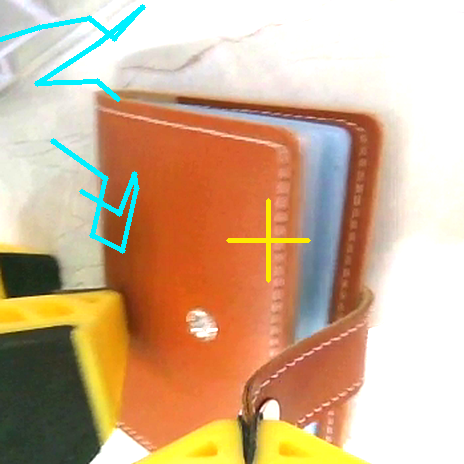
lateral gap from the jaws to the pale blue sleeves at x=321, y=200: right 0.6 inches
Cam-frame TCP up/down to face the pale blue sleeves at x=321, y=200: up
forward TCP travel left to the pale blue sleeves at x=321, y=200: 1.7 inches
